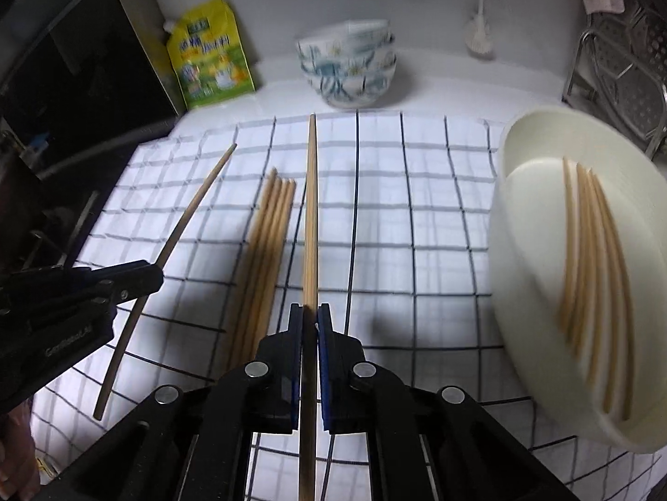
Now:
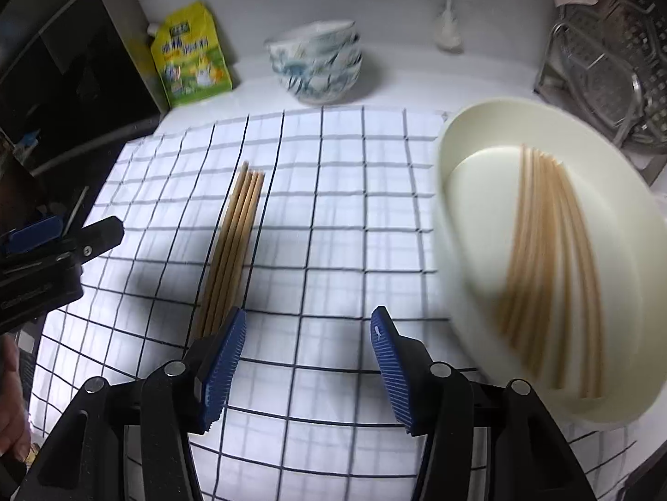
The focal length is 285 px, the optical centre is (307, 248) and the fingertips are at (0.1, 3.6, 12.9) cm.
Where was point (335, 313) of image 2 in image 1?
[384, 344]
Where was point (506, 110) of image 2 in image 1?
[553, 120]
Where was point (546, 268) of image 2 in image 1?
[595, 284]
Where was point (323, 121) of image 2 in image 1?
[358, 126]
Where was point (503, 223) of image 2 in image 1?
[554, 239]
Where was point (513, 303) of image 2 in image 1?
[572, 322]
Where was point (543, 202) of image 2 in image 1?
[588, 216]
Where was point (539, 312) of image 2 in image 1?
[591, 332]
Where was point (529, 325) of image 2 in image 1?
[582, 346]
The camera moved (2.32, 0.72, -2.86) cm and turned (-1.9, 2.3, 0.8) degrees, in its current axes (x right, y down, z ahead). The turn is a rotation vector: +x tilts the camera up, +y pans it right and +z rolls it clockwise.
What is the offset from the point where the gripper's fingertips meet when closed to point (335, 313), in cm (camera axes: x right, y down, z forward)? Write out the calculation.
Match in image 1: (384, 344)
Lens distortion: too large to triangulate
Depth by eye ≈ 20.6 cm
Right of the camera = (x - centre x) * depth / focal length = (335 - 307) * 20.6 / 285 = 2.0 cm
Down from the camera = (y - centre y) * depth / focal length = (313 - 248) * 20.6 / 285 = 4.7 cm
From the fingertips = (right, down, depth) - fingertips = (2.0, 4.7, 20.6) - (0.1, 3.6, 12.9) = (1.9, 1.1, 7.7) cm
Between the fingers? no
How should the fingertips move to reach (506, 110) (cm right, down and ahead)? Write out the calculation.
Match in image 1: (553, 120)
Lens distortion: too large to triangulate
Depth by eye ≈ 19.8 cm
Right of the camera ≈ 18.9 cm
Down from the camera ≈ -13.2 cm
From the fingertips = (right, down, depth) - fingertips = (18.9, -13.2, 19.8) - (0.1, 3.6, 12.9) = (18.8, -16.8, 6.9) cm
Between the fingers? no
